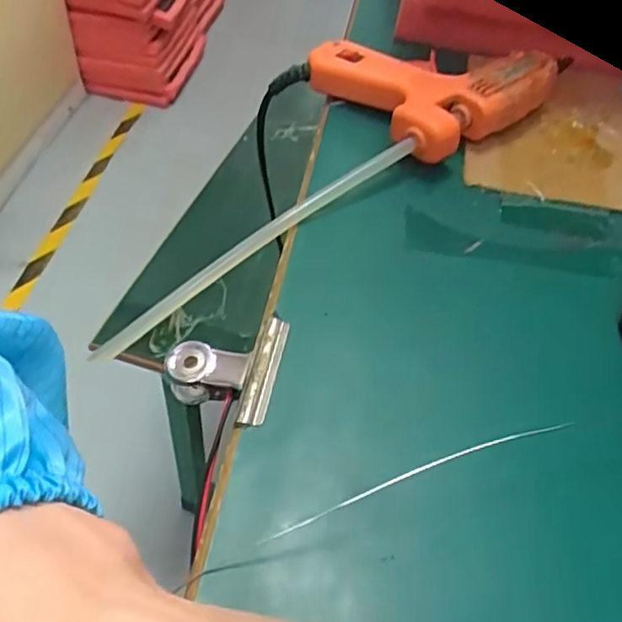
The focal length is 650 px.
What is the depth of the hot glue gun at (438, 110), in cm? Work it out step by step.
Endpoints: (310, 51), (570, 64)
Actual size ≈ 15.3 cm
Size in pixels = √((570 − 310)² + (64 − 51)²) = 260 px
Depth = focal length × actual size ÷ size in pixels = 650 × 15.3 ÷ 260 = 38.2 cm
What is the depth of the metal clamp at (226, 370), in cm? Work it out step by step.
Endpoints: (164, 370), (278, 370)
Actual size ≈ 4.6 cm
Size in pixels = 278 − 164 = 114 px
Depth = focal length × actual size ÷ size in pixels = 650 × 4.6 ÷ 114 = 26.2 cm
